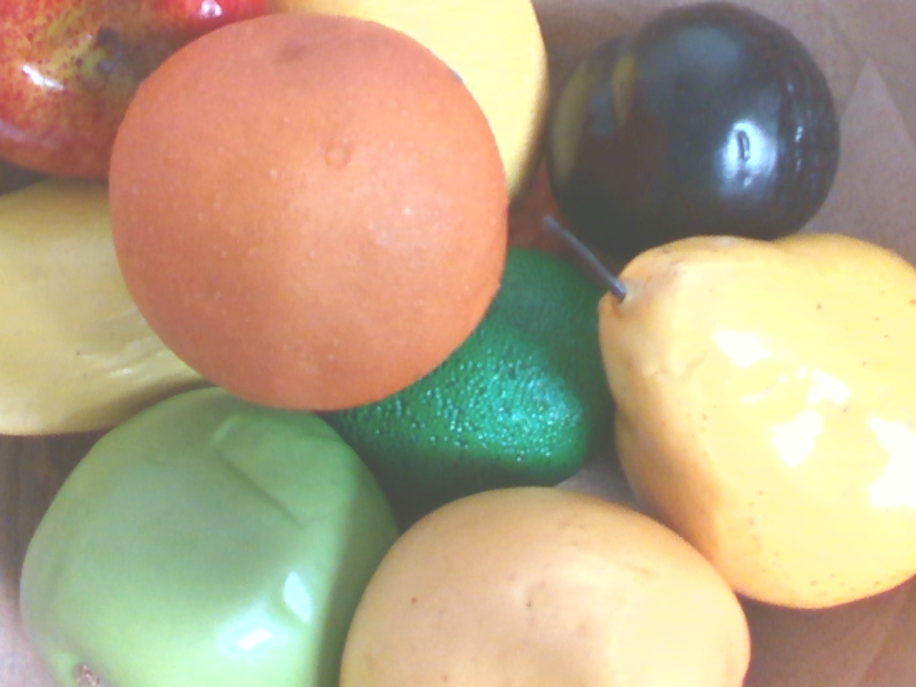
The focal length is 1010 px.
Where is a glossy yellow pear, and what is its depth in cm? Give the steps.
Location: (776, 419)
Edges: (756, 242), (756, 599)
Size in the image = 599 - 242 = 357 px
Actual size: about 7.3 cm
Distance = focal length * actual size / size in the image = 1010 * 7.3 / 357 = 20.7 cm
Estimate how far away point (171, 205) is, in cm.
16.9
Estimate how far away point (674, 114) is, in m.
0.217
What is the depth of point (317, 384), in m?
0.180
